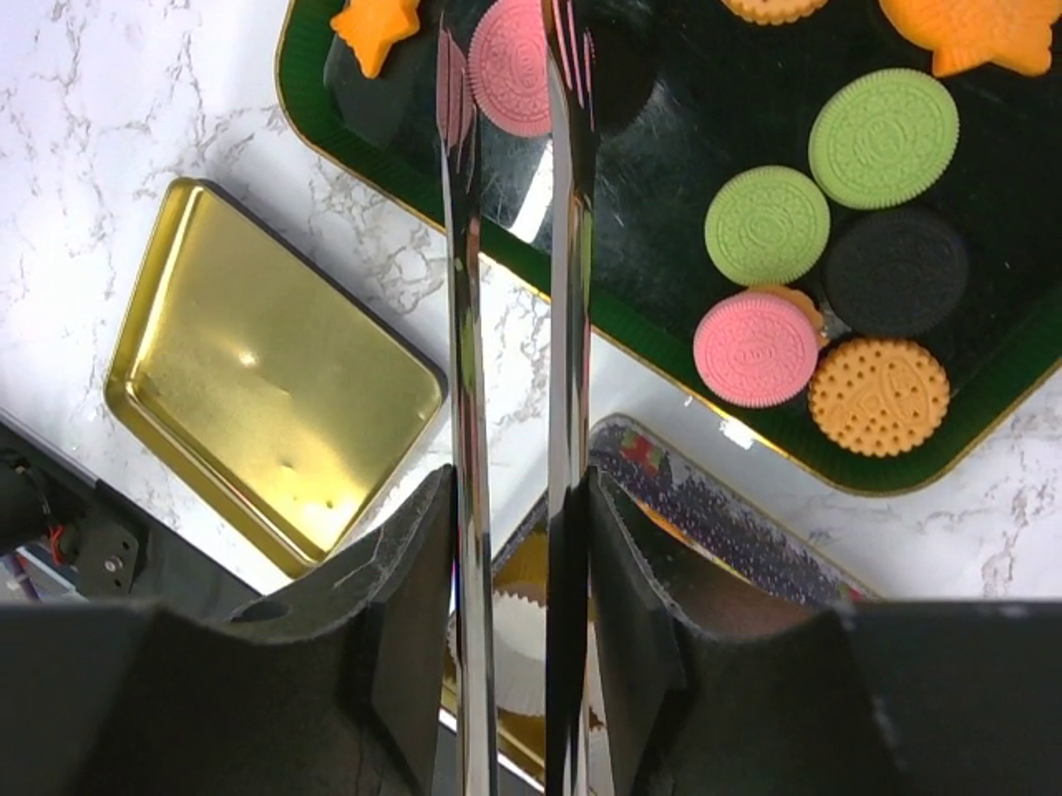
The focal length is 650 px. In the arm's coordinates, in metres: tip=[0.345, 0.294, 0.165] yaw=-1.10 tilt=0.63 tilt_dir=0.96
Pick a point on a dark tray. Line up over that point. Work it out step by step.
Dark tray: pixel (739, 87)
Spot straight below the gripper: (519, 490)
Error right in the picture ≈ 0.036 m
Error up in the picture ≈ 0.102 m
Picture right, in the arm's axes = (cos(yaw), sin(yaw)) = (cos(-1.10), sin(-1.10)) = (0.454, -0.891)
Picture up, in the arm's axes = (-sin(yaw), cos(yaw)) = (0.891, 0.454)
Move = error right × picture right + error up × picture up = 0.036 × (0.454, -0.891) + 0.102 × (0.891, 0.454) = (0.107, 0.014) m
Goal = tip + move = (0.345, 0.294) + (0.107, 0.014) = (0.452, 0.308) m
Length of the move = √(0.107² + 0.014²) = 0.108 m
Lined up to begin with (within 0.02 m)? 0.108 ≥ 0.02, so no
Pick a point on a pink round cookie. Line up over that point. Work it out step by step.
Pink round cookie: pixel (754, 340)
Spot straight below the gripper: (519, 490)
Error right in the picture ≈ 0.050 m
Error up in the picture ≈ 0.012 m
Picture right, in the arm's axes = (cos(yaw), sin(yaw)) = (cos(-1.10), sin(-1.10)) = (0.454, -0.891)
Picture up, in the arm's axes = (-sin(yaw), cos(yaw)) = (0.891, 0.454)
Move = error right × picture right + error up × picture up = 0.050 × (0.454, -0.891) + 0.012 × (0.891, 0.454) = (0.033, -0.039) m
Goal = tip + move = (0.345, 0.294) + (0.033, -0.039) = (0.378, 0.255) m
Length of the move = √(0.033² + (-0.039)²) = 0.051 m
Lined up to begin with (within 0.02 m)? 0.051 ≥ 0.02, so no
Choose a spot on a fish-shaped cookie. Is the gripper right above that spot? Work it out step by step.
Fish-shaped cookie: pixel (968, 33)
Spot straight below the gripper: (519, 490)
Error right in the picture ≈ 0.103 m
Error up in the picture ≈ 0.112 m
Picture right, in the arm's axes = (cos(yaw), sin(yaw)) = (cos(-1.10), sin(-1.10)) = (0.454, -0.891)
Picture up, in the arm's axes = (-sin(yaw), cos(yaw)) = (0.891, 0.454)
Move = error right × picture right + error up × picture up = 0.103 × (0.454, -0.891) + 0.112 × (0.891, 0.454) = (0.147, -0.041) m
Goal = tip + move = (0.345, 0.294) + (0.147, -0.041) = (0.492, 0.253) m
Length of the move = √(0.147² + (-0.041)²) = 0.153 m
Lined up (within 0.02 m)? 0.153 ≥ 0.02, so no
